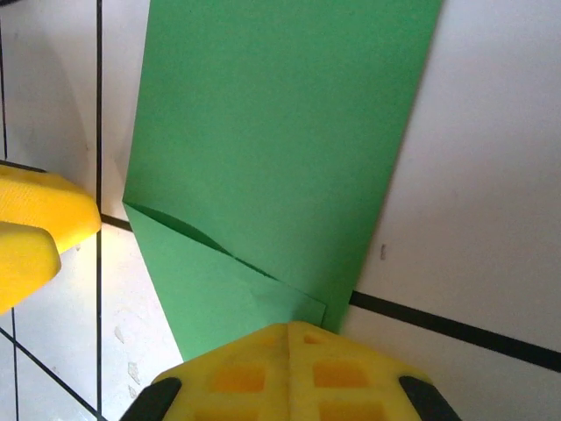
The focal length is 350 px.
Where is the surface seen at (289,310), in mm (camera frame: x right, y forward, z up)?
(3, 99, -28)

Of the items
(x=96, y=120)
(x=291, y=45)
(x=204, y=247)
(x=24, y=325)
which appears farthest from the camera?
(x=24, y=325)

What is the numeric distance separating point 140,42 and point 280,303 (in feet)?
0.345

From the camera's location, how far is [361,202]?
85mm

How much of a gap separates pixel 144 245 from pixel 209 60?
0.073m

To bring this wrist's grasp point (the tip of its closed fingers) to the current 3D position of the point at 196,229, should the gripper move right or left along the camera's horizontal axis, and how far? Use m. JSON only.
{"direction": "left", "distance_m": 0.030}

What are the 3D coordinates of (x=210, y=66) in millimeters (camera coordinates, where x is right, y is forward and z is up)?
(-21, 107, 46)

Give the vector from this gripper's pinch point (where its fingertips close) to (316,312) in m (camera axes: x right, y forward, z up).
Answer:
(0.008, 0.001, 0.008)

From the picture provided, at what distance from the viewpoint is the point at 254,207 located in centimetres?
10.3

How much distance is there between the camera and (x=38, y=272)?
99 millimetres

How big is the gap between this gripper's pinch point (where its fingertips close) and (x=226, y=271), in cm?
3.1

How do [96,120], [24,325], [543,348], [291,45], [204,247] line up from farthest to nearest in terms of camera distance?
1. [24,325]
2. [96,120]
3. [204,247]
4. [291,45]
5. [543,348]

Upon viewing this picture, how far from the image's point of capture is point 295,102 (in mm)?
92

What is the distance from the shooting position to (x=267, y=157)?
0.099 meters

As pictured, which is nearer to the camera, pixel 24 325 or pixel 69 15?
pixel 69 15

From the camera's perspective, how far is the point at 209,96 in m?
0.108

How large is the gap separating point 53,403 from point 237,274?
0.567ft

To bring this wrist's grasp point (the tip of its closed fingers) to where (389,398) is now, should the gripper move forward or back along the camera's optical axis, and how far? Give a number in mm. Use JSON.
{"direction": "back", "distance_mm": 36}

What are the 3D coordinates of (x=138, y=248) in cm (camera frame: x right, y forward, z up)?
(-5.6, 13.7, -1.4)

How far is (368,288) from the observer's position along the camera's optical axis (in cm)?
8.6

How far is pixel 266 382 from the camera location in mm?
64

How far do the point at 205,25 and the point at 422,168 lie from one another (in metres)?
0.079

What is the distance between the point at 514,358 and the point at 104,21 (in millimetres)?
171

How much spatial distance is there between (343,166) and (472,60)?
0.035 metres

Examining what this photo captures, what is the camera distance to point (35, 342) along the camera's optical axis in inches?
8.04

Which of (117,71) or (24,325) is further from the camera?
(24,325)

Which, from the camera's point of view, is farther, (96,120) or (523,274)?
(96,120)
